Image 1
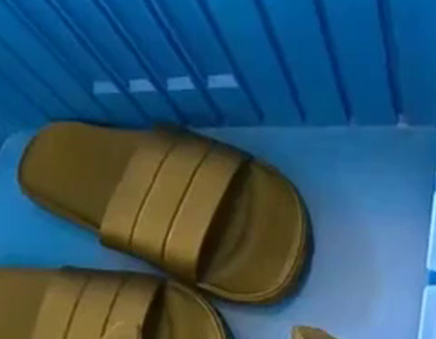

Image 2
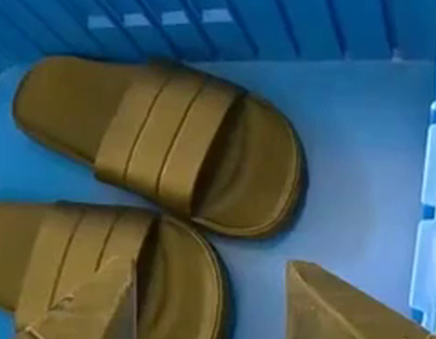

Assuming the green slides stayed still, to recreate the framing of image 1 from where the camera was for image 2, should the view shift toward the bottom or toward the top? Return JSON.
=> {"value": "toward the top"}
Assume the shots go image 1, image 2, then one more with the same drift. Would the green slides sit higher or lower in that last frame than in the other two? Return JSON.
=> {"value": "higher"}
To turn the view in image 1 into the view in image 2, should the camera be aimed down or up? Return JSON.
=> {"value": "down"}
